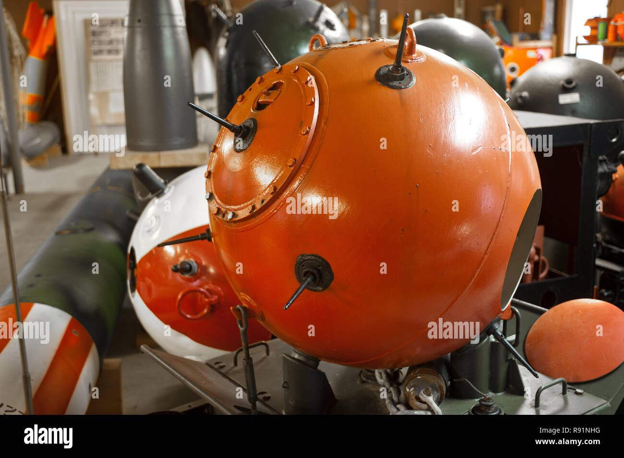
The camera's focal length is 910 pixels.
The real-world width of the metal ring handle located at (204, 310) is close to 0.15 meters.
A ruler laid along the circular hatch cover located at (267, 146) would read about 0.43 meters.
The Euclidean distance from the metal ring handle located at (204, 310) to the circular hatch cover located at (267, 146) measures 1.12 meters.
